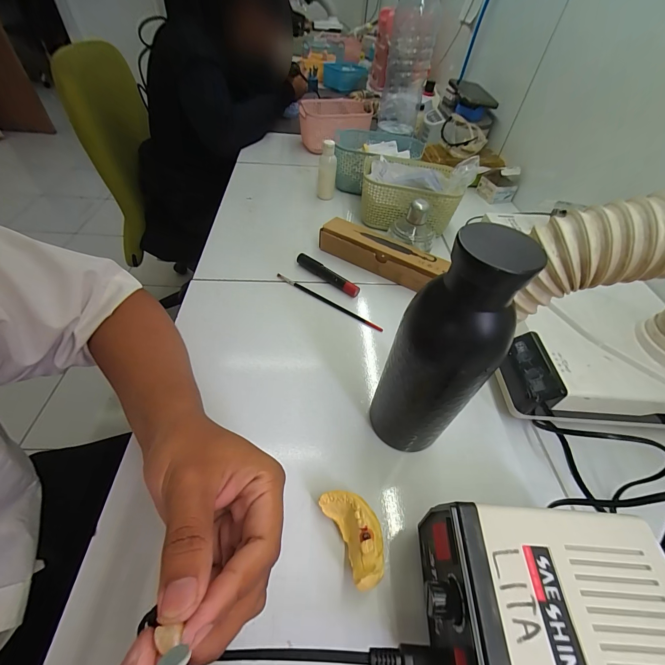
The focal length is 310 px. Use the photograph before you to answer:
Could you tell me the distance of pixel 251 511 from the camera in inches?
6.55

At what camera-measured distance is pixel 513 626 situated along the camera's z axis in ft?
0.52

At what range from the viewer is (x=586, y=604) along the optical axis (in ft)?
0.54

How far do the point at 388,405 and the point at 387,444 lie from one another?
63mm

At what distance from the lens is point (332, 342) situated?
1.248 ft

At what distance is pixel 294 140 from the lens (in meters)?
0.78

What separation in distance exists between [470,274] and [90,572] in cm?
32.9

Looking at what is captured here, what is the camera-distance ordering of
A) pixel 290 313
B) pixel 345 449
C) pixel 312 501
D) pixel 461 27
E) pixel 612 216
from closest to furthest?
pixel 612 216, pixel 312 501, pixel 345 449, pixel 290 313, pixel 461 27

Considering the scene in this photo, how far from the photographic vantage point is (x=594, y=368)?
295 mm

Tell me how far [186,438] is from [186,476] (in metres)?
0.03

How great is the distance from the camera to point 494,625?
0.517 feet

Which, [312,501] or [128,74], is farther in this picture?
[128,74]

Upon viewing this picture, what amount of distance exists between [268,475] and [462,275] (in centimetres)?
15.8

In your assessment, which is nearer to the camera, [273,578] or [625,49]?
[273,578]

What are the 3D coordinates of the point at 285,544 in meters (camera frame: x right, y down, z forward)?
(-0.037, 0.166, 0.242)

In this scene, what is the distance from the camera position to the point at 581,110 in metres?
0.60

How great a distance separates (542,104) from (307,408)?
74.1 centimetres

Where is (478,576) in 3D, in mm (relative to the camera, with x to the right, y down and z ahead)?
(80, 134, 169)

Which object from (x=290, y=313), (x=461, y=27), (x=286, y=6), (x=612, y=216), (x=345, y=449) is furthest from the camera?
(x=461, y=27)

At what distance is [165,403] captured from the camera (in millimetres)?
221

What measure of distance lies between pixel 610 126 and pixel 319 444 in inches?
32.46

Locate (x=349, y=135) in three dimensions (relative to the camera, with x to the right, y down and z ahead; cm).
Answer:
(3.4, -39.3, 61.5)

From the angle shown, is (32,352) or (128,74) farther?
(128,74)
